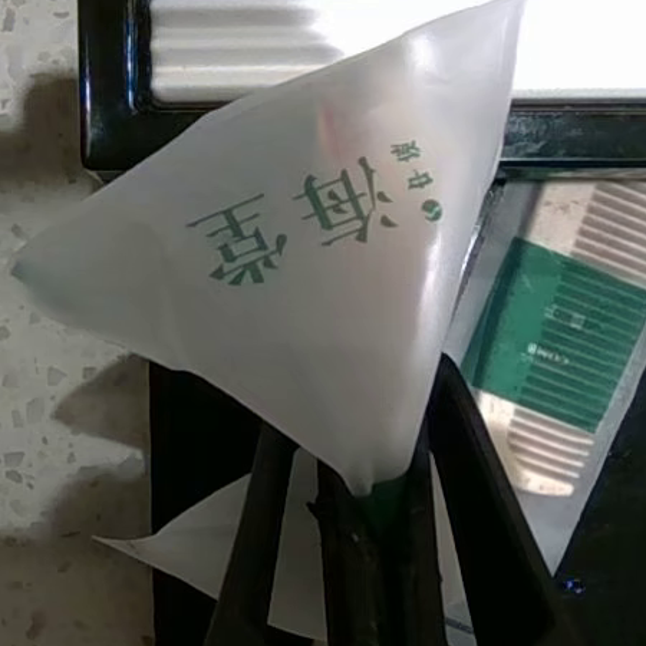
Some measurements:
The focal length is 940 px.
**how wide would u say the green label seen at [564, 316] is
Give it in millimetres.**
Roughly 28mm.

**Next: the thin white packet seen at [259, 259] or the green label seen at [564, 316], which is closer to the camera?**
It looks like the thin white packet is nearer.

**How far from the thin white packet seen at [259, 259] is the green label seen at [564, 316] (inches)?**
About 3.7in, straight-line.

